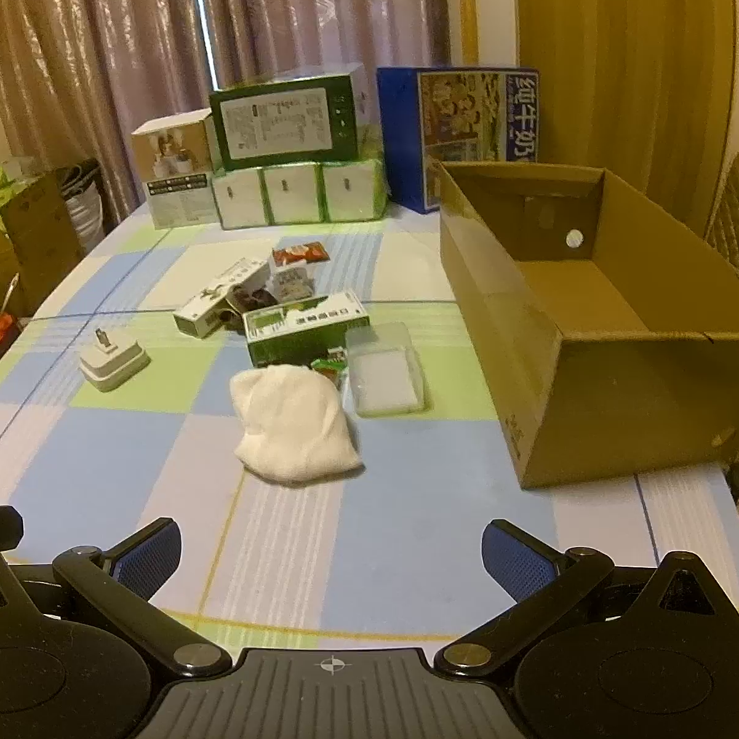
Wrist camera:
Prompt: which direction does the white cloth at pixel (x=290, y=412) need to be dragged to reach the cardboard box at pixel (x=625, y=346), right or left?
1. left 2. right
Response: 2.

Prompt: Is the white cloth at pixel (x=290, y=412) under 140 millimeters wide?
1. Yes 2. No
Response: 1.

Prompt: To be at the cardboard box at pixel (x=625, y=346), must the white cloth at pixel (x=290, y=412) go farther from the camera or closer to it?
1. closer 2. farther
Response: 1.

